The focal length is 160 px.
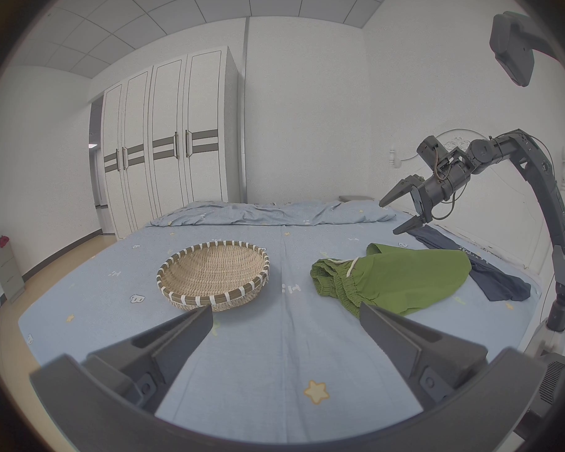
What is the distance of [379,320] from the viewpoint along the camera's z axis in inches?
2.64

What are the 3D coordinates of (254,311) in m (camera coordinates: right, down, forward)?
(-0.061, 0.184, 0.321)

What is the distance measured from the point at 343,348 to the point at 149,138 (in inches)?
76.98

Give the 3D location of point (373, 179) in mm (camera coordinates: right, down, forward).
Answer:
(1097, -565, 1734)

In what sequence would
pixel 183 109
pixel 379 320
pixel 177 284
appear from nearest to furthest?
pixel 379 320 < pixel 177 284 < pixel 183 109

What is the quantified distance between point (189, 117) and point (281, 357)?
1691 mm

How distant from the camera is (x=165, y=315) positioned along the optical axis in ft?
0.93

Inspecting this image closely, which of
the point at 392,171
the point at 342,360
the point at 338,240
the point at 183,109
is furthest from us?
the point at 392,171

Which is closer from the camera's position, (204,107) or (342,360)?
(342,360)

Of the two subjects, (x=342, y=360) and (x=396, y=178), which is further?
(x=396, y=178)

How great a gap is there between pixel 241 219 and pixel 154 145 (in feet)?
4.09

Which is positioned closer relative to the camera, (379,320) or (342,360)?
(379,320)

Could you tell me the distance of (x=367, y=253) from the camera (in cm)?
55.0

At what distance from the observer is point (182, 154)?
1.23m

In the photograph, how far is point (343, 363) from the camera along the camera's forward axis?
20.2 cm

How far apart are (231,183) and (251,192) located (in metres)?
0.43

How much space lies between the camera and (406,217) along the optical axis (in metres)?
0.98

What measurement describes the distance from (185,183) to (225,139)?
21.21 inches

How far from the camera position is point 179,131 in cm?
115.9

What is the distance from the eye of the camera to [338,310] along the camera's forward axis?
0.32m

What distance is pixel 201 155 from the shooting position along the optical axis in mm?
1248

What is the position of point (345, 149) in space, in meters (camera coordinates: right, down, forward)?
(0.762, -0.927, 1.756)

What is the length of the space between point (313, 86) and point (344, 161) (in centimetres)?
98.9
